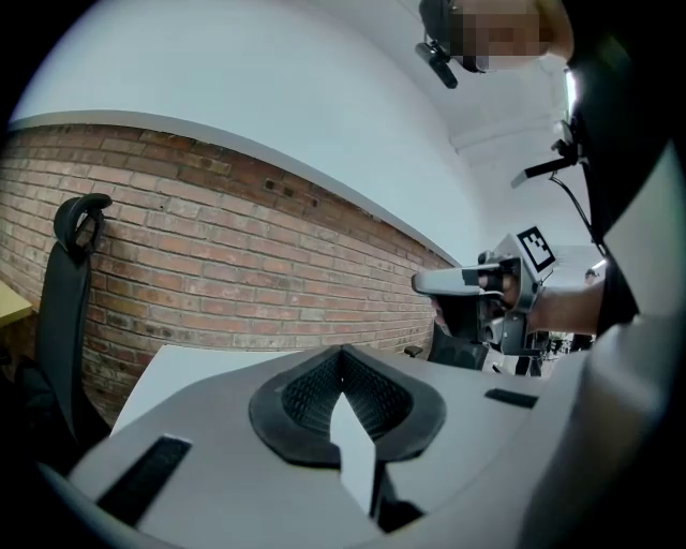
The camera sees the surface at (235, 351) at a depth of forty-nine centimetres.
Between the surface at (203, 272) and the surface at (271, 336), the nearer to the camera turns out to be the surface at (203, 272).
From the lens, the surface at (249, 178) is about forty-eight centimetres away.
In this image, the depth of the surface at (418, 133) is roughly eighty-nine centimetres.
